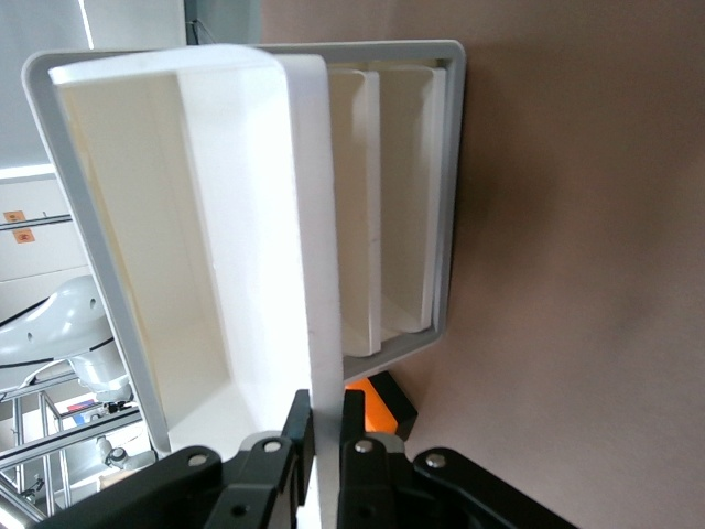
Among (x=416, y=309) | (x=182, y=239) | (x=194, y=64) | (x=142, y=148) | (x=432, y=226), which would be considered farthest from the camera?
(x=416, y=309)

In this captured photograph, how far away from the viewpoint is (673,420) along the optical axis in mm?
268

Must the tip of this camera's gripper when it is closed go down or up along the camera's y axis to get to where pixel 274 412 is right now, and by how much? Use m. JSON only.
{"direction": "down", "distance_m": 0.032}

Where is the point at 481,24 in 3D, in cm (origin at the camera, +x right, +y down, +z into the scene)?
(9.6, -18.7, 32.4)

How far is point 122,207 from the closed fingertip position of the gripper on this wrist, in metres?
0.198

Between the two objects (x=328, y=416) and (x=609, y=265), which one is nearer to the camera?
(x=328, y=416)

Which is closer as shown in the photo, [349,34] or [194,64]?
[194,64]

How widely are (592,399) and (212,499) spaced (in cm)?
30.1

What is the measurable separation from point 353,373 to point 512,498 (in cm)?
31.6

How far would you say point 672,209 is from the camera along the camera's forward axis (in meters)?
0.242

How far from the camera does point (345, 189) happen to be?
0.371 metres

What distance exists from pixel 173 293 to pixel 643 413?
1.115 ft

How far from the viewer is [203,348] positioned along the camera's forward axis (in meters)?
0.353

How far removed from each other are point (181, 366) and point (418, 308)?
0.228 metres

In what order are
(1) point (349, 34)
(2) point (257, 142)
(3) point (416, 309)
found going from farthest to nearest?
(1) point (349, 34)
(3) point (416, 309)
(2) point (257, 142)

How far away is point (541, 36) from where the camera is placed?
28.5cm

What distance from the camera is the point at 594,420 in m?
0.318

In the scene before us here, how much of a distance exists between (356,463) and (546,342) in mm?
277

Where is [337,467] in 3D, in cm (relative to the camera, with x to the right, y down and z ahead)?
(-0.7, 7.3, 15.7)

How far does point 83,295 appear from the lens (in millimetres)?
637

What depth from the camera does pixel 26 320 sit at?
2.130 feet

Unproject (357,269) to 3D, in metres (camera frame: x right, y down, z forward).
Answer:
(0.001, 0.000, 0.392)

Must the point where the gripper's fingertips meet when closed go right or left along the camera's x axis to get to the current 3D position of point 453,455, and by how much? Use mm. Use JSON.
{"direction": "right", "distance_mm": 36}

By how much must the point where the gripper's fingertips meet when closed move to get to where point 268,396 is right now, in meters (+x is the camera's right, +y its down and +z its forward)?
(-0.049, 0.023, 0.123)

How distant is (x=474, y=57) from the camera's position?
1.109 ft

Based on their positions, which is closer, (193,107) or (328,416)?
(328,416)

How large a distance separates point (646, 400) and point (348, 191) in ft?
0.876
